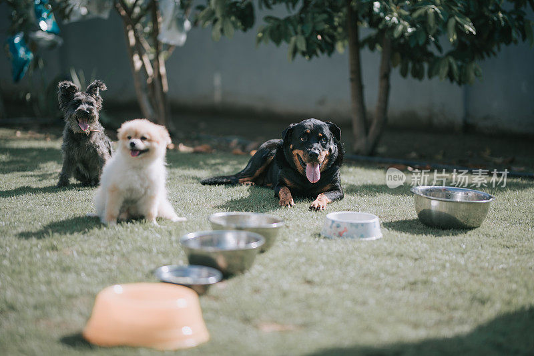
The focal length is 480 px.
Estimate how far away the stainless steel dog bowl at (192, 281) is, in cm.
271.1
